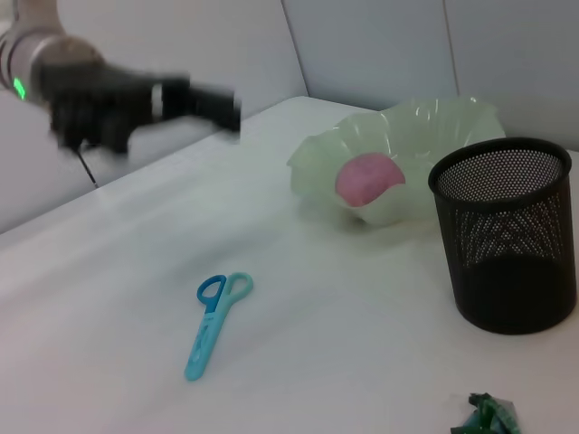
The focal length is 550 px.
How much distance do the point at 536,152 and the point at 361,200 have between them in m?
0.175

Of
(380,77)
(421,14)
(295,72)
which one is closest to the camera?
(421,14)

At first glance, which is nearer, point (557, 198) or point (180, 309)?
point (557, 198)

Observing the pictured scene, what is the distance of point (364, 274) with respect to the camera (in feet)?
1.511

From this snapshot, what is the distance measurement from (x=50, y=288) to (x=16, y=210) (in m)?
0.268

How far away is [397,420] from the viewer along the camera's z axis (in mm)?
327

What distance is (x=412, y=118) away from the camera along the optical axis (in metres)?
0.615

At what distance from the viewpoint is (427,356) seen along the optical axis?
362mm

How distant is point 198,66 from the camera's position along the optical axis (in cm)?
88.4

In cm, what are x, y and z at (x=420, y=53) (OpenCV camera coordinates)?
(15.2, -20.1, 67.4)

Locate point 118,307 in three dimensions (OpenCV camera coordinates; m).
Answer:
(-0.171, 0.087, 0.533)

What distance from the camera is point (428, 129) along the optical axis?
603 millimetres

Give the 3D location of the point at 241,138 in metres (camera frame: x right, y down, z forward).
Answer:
(-0.087, -0.126, 0.867)

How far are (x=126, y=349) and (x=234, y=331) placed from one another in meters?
0.099

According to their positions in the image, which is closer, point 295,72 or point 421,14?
point 421,14

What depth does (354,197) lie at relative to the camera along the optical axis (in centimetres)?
50.3

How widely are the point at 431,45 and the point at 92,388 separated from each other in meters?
0.512

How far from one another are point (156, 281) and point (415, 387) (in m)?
0.304

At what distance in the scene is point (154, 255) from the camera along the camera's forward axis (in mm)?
607

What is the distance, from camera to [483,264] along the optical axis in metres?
0.338

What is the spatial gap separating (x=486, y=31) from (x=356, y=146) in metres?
0.177

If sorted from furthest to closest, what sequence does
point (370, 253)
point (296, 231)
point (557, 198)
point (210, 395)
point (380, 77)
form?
1. point (380, 77)
2. point (296, 231)
3. point (370, 253)
4. point (210, 395)
5. point (557, 198)

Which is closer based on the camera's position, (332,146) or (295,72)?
(332,146)
